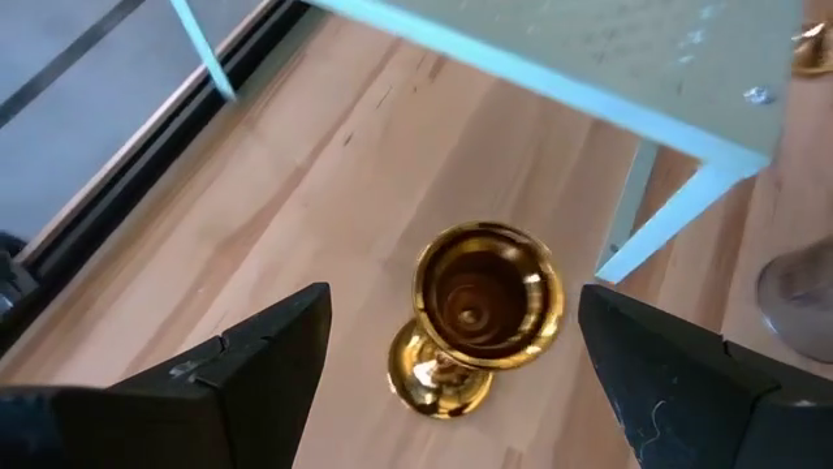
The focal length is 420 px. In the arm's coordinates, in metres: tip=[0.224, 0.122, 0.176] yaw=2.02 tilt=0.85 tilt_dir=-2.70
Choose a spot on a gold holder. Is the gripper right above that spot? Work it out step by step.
Gold holder: at (482, 330)
Going straight down, the gripper lands at: (458, 311)
Offset right in the picture ≈ 0.004 m
Offset up in the picture ≈ -0.008 m
Picture right, in the arm's axes = (cos(yaw), sin(yaw)) = (cos(2.02), sin(2.02)) = (-0.434, 0.901)
Picture up, in the arm's axes = (-sin(yaw), cos(yaw)) = (-0.901, -0.434)
Move = offset right × picture right + offset up × picture up = 0.004 × (-0.434, 0.901) + (-0.008) × (-0.901, -0.434) = (0.005, 0.007) m
Target = tip + move = (0.224, 0.122) + (0.005, 0.007) = (0.229, 0.129) m
Distance to move = √(0.005² + 0.007²) = 0.009 m
Lined up (within 0.02 m)? 0.009 < 0.02, so yes
